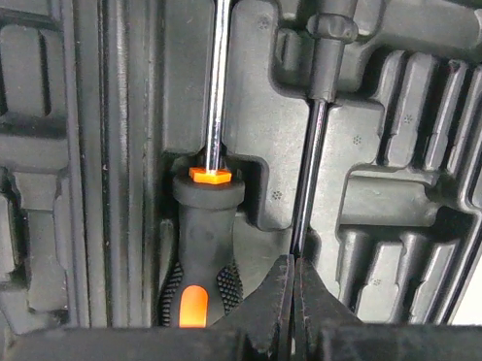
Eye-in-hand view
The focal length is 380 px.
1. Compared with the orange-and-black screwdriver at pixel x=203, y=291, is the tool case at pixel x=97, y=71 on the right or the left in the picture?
left
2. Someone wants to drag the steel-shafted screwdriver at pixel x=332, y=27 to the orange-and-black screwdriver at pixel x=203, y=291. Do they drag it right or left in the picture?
left
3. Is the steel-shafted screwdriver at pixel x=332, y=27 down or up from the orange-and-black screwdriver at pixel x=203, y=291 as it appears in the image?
up
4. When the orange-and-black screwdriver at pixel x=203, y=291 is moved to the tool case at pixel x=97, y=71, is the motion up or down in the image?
up
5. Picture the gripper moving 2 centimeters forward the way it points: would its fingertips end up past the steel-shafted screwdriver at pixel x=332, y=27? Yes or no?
no
